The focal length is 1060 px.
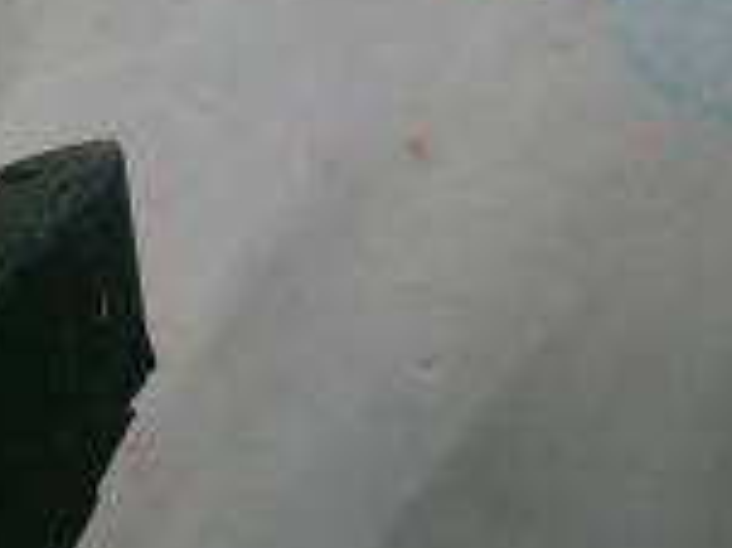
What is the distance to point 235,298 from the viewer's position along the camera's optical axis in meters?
0.145

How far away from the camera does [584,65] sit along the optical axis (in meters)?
0.139

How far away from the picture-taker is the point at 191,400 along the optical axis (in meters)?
0.142

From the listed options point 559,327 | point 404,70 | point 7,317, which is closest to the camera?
point 7,317

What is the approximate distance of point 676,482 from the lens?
4.54 inches

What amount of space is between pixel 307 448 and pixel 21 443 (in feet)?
0.173

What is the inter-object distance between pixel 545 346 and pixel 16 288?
0.065 metres

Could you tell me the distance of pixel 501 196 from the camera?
136mm

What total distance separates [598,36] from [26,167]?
7.6 cm

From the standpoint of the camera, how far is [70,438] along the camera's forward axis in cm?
9.4

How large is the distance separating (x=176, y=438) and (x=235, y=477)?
11mm

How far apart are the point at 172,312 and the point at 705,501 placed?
7.5 cm

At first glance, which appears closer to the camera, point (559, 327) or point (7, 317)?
point (7, 317)

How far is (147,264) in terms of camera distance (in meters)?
0.153

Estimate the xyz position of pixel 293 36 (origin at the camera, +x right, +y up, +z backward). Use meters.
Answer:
(-0.011, 0.035, -0.158)

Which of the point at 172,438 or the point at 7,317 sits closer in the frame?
the point at 7,317

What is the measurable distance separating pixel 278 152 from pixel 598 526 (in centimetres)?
6.9

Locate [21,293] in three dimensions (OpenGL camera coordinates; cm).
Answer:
(-2.7, -0.2, -8.6)

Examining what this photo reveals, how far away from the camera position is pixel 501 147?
0.139 m

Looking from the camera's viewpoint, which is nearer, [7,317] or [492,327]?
[7,317]

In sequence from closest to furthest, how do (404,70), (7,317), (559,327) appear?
(7,317) < (559,327) < (404,70)

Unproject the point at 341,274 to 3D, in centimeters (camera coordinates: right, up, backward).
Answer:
(-0.3, 0.0, -14.0)

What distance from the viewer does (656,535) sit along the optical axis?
0.114 meters
